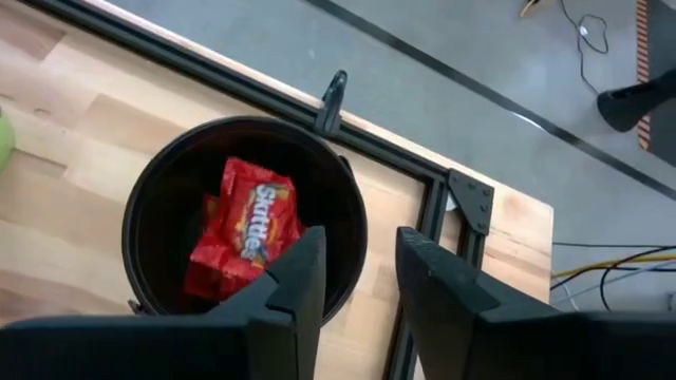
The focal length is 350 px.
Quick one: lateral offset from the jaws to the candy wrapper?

left: 0.071 metres

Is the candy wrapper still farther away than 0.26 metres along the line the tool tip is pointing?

nope

